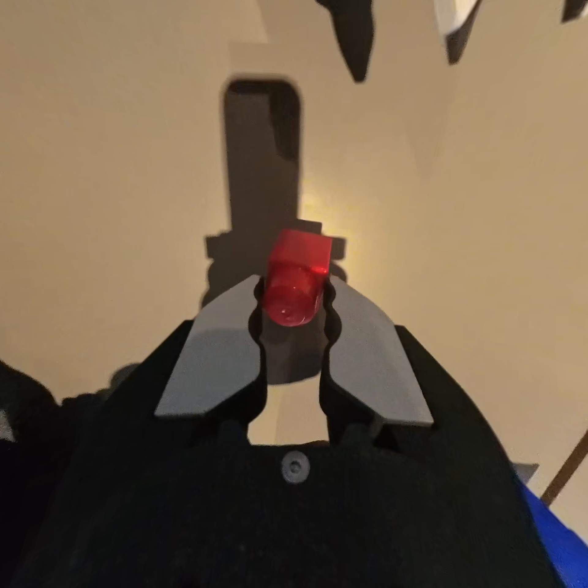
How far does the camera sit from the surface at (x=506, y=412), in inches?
9.9
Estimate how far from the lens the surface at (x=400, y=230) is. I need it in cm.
18.5
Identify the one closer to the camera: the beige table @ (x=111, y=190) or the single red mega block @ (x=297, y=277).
single red mega block
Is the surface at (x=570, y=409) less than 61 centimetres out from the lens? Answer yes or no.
Yes.
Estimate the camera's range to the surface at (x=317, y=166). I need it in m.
0.168
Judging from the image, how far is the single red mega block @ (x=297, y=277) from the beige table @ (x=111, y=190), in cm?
14.9
